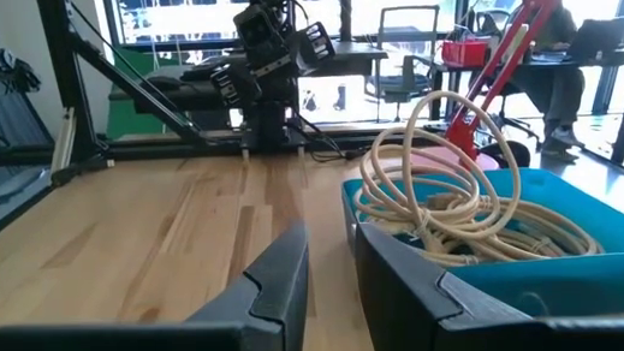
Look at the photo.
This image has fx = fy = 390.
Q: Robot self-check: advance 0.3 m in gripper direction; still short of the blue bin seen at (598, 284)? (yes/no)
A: No
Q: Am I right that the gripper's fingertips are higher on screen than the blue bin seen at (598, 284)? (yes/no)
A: Yes
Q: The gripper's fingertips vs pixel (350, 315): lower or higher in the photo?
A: Higher
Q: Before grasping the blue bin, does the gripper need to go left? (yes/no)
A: No
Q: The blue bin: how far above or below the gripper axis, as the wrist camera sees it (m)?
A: 0.147 m down
